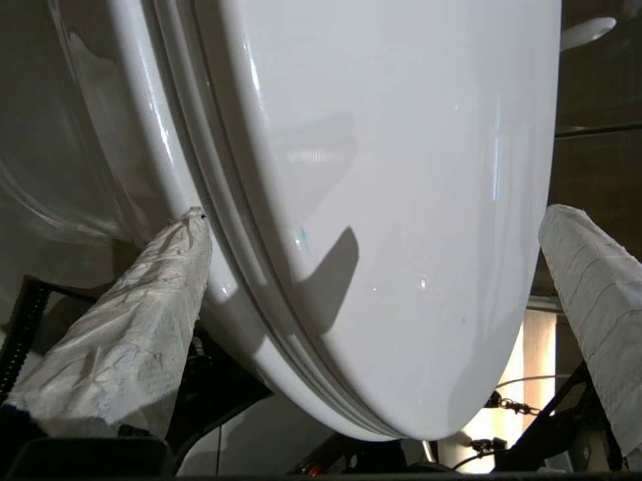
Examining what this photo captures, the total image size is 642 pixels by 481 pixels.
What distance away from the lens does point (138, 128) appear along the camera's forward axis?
0.150 metres

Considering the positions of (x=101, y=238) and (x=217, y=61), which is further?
(x=101, y=238)

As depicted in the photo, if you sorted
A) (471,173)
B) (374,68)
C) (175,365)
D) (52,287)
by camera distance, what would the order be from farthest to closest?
1. (52,287)
2. (471,173)
3. (374,68)
4. (175,365)

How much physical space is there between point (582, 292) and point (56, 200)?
0.533 m

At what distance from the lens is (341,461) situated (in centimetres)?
50.1

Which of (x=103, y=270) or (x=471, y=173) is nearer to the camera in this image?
(x=471, y=173)

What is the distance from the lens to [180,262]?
10.7cm

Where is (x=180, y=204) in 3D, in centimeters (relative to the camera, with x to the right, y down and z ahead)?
(-5.0, -1.3, 15.7)

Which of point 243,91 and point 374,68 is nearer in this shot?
point 243,91

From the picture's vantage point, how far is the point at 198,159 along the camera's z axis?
0.493ft

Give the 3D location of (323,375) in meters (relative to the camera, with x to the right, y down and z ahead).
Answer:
(0.001, 0.058, 0.187)

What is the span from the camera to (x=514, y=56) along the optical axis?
0.288 meters

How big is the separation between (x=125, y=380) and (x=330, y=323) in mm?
98

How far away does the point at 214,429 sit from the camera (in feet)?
1.206

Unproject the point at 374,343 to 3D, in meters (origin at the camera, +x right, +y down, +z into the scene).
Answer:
(0.024, 0.045, 0.188)

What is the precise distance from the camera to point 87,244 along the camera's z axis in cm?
52.5

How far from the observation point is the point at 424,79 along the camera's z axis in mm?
203

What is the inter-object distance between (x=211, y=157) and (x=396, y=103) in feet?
0.284

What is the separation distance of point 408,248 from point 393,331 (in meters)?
0.039

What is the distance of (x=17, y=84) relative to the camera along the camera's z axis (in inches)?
16.31

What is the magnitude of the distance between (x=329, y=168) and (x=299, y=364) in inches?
3.44

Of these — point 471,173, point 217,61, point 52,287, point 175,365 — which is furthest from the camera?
point 52,287

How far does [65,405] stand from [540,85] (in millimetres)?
370
